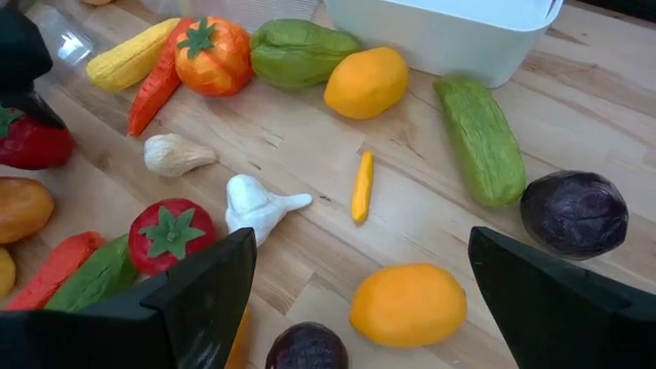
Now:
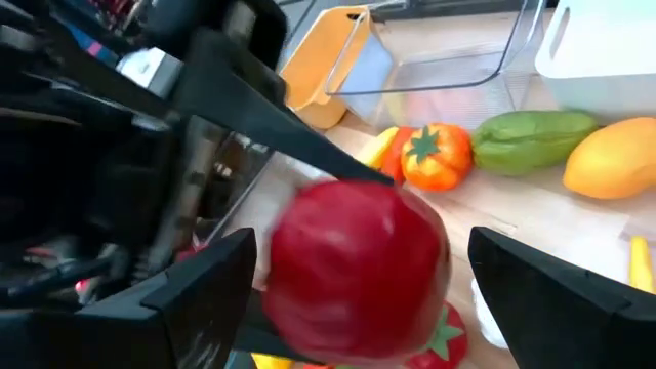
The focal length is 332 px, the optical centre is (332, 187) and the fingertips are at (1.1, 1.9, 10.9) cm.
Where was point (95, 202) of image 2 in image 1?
out of view
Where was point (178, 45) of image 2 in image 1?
out of view
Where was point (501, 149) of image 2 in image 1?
[273, 54]
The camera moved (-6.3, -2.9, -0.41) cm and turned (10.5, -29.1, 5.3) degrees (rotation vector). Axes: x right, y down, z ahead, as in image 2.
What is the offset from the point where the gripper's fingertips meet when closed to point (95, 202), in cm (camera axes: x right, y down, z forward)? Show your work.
Same point in image 1: out of view, so can't triangulate
Estimated depth ≈ 12.0 cm
Right of the camera = (x - centre x) · depth / focal length = (95 - 332) · 12.0 / 332 = -8.6 cm
Down from the camera = (y - centre y) · depth / focal length = (202 - 187) · 12.0 / 332 = 0.5 cm
Offset = (right, down, depth) - fingertips = (-8.6, 0.5, 12.0) - (1.1, 1.9, 10.9) = (-9.7, -1.4, 1.1) cm
Between the fingers? no
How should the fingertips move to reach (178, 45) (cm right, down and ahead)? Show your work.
Same point in image 1: out of view, so can't triangulate
Estimated depth ≈ 11.9 cm
Right of the camera = (x - centre x) · depth / focal length = (178 - 332) · 11.9 / 332 = -5.5 cm
Down from the camera = (y - centre y) · depth / focal length = (45 - 187) · 11.9 / 332 = -5.1 cm
Offset = (right, down, depth) - fingertips = (-5.5, -5.1, 11.9) - (1.1, 1.9, 10.9) = (-6.6, -7.0, 1.0) cm
Between the fingers? no
